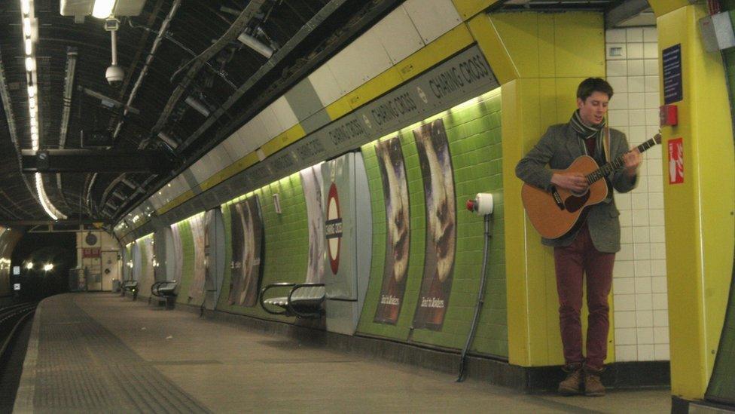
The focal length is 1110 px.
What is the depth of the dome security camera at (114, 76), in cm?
1613.3
